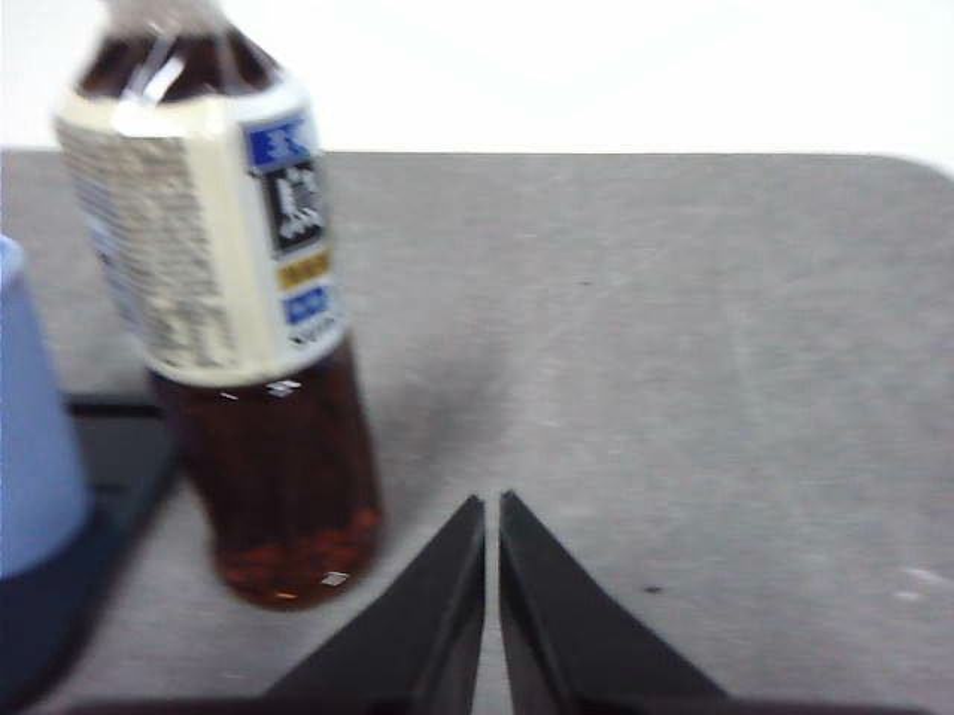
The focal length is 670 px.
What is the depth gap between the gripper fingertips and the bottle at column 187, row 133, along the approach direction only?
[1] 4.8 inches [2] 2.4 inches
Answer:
[2]
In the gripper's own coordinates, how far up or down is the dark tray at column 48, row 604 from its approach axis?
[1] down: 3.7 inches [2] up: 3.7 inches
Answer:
[1]
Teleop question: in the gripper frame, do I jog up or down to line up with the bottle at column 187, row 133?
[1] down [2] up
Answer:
[2]
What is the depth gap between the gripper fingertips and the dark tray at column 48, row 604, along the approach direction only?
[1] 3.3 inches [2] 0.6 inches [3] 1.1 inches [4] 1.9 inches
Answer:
[1]
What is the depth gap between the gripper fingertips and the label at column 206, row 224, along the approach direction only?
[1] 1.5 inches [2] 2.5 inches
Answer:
[2]
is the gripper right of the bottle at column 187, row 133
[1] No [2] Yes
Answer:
[2]
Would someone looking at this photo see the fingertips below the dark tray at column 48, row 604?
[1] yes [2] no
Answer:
[2]
